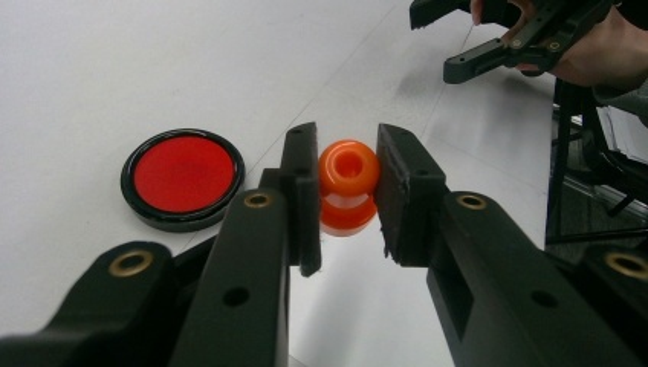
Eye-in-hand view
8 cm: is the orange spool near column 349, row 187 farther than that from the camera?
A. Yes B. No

A. Yes

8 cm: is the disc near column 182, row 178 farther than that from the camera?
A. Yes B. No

A. Yes

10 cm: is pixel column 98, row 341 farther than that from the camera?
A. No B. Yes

A. No

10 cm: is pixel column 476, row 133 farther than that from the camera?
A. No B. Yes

B. Yes

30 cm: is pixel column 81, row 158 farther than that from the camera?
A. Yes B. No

B. No

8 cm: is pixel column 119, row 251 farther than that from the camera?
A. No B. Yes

A. No

